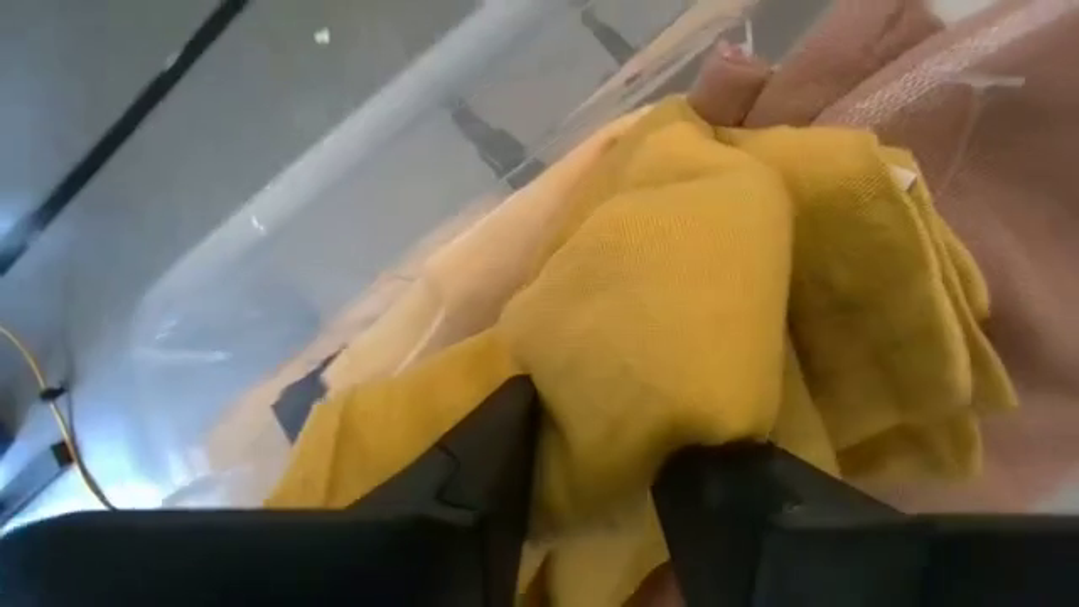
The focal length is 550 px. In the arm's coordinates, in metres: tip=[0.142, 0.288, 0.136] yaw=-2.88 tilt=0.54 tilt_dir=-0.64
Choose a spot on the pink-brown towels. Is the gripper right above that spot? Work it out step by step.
Pink-brown towels: at (944, 85)
Spot straight below the gripper: (594, 404)
Error right in the image ≈ 0.069 m
Error up in the image ≈ 0.064 m
Image right, in the arm's axes = (cos(yaw), sin(yaw)) = (cos(-2.88), sin(-2.88)) = (-0.966, -0.259)
Image up, in the arm's axes = (-sin(yaw), cos(yaw)) = (0.259, -0.966)
Move = error right × image right + error up × image up = 0.069 × (-0.966, -0.259) + 0.064 × (0.259, -0.966) = (-0.050, -0.080) m
New position = tip + move = (0.142, 0.288) + (-0.050, -0.080) = (0.092, 0.208) m
Length of the move = √((-0.050)² + (-0.080)²) = 0.094 m
Lined up (within 0.02 m)? 0.094 ≥ 0.02, so no
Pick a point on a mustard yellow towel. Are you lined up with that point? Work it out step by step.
Mustard yellow towel: at (590, 429)
Spot straight below the gripper: (594, 404)
Error right in the image ≈ 0.006 m
Error up in the image ≈ -0.002 m
Image right, in the arm's axes = (cos(yaw), sin(yaw)) = (cos(-2.88), sin(-2.88)) = (-0.966, -0.259)
Image up, in the arm's axes = (-sin(yaw), cos(yaw)) = (0.259, -0.966)
Move = error right × image right + error up × image up = 0.006 × (-0.966, -0.259) + (-0.002) × (0.259, -0.966) = (-0.006, 0.000) m
New position = tip + move = (0.142, 0.288) + (-0.006, 0.000) = (0.136, 0.288) m
Length of the move = √((-0.006)² + 0.000²) = 0.006 m
Lined up (within 0.02 m)? 0.006 < 0.02, so yes
